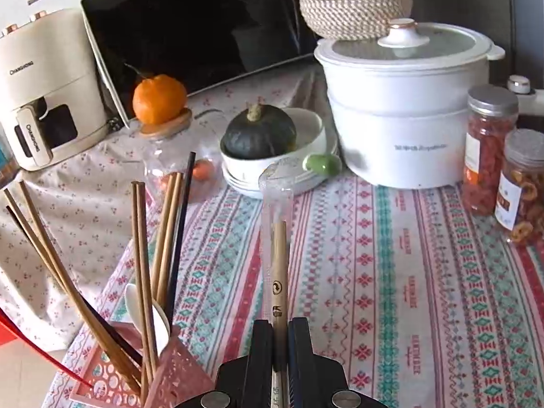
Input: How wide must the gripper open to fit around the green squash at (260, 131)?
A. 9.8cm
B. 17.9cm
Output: A.
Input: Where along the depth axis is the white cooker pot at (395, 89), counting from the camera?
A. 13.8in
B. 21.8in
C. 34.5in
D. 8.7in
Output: A.
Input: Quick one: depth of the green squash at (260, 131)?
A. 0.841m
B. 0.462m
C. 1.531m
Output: B.
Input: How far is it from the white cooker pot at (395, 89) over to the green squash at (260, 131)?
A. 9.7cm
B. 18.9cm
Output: B.
